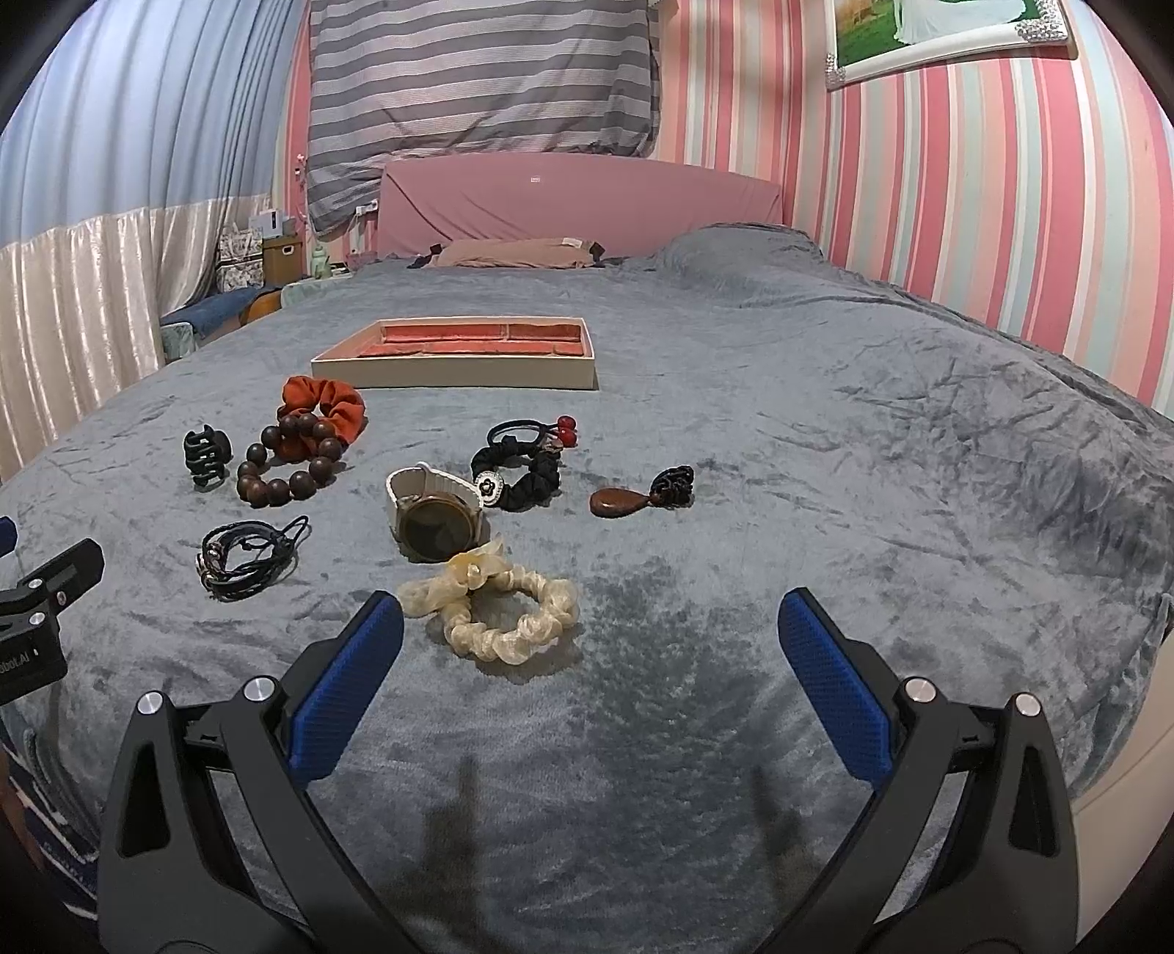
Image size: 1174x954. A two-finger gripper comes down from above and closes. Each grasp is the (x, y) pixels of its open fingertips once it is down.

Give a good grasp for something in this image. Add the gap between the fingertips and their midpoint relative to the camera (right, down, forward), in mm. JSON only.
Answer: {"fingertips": [[651, 470], [699, 509]], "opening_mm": 56, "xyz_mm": [61, 15, 317]}

